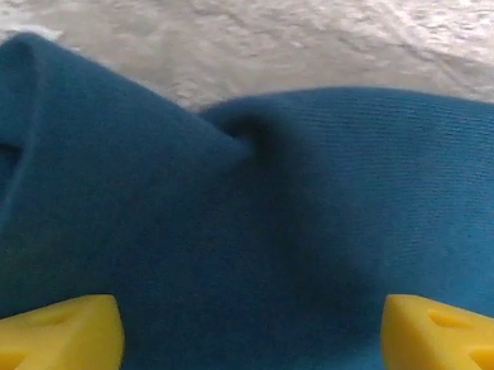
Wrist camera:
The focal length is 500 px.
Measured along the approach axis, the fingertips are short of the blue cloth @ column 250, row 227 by 0.3 in.
